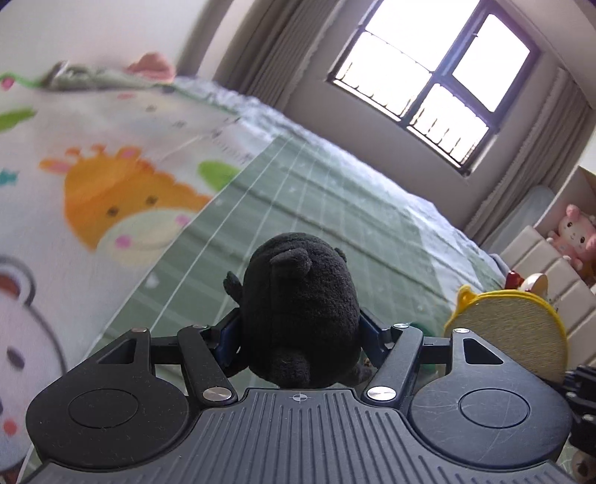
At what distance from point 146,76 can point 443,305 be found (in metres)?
1.09

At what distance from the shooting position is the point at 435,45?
1560mm

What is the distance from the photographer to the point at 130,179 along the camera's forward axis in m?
0.34

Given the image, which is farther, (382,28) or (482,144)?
(482,144)

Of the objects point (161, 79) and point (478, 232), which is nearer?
point (161, 79)

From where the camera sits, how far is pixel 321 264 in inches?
4.61

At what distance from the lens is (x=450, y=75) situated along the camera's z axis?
5.408 feet

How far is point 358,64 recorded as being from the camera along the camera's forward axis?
1.77 m

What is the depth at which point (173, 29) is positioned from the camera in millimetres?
846

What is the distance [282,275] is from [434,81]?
231.8cm

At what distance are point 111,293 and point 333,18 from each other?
2125 mm

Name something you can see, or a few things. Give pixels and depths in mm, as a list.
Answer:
- green grid mat (298, 178): 662 mm
- animal-print blanket (111, 156): 359 mm
- black plush toy (298, 309): 106 mm

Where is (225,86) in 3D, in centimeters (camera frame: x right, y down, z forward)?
(-54.0, -116.7, 175.9)

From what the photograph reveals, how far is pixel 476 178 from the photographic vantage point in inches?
77.51

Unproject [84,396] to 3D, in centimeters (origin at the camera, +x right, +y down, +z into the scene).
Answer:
(-5.4, 3.8, 4.7)

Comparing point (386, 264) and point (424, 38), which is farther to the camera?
point (424, 38)

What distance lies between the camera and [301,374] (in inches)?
3.68

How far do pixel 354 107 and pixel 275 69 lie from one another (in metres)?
0.64
